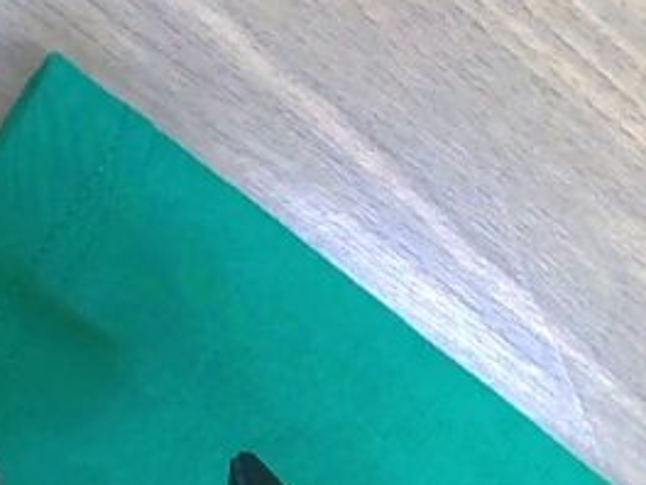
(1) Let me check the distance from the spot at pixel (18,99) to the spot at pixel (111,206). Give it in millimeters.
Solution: The spot at pixel (18,99) and the spot at pixel (111,206) are 25 mm apart.
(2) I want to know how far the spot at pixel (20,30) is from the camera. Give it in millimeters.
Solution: The camera sees the spot at pixel (20,30) at a depth of 165 mm.
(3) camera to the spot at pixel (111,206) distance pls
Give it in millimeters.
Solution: Relative to the camera, the spot at pixel (111,206) sits at a depth of 168 mm.
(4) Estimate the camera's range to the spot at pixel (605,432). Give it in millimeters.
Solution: The estimated depth of the spot at pixel (605,432) from the camera is 220 mm.
